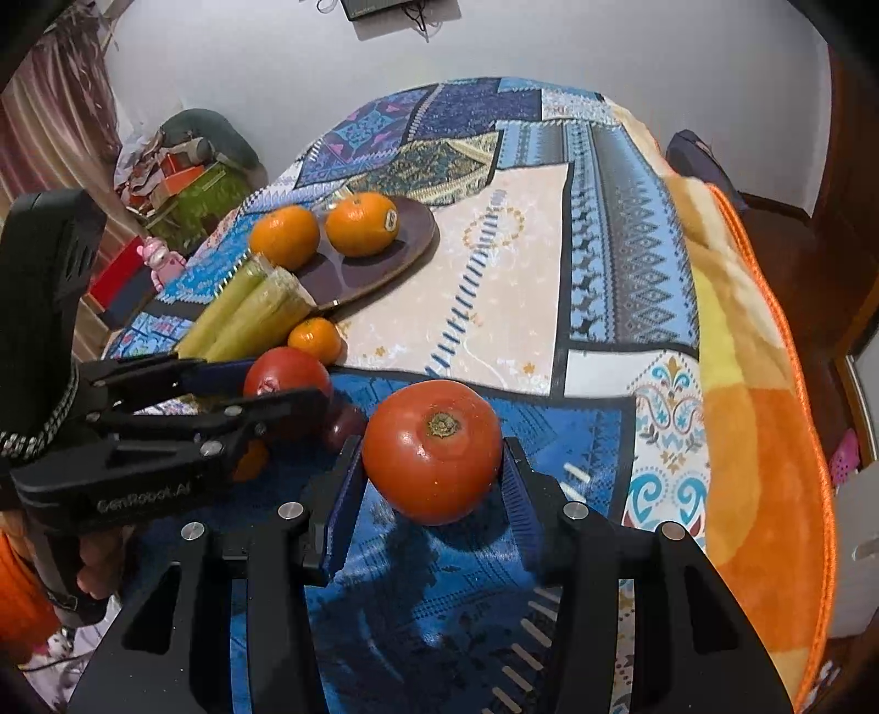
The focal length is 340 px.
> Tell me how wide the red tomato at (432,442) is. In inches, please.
About 1.7 inches.
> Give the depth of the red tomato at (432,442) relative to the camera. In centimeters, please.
Around 9.7 centimeters.
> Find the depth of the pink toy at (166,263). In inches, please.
Its depth is about 31.6 inches.
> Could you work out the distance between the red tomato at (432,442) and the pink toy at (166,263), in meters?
They're about 1.147 meters apart.
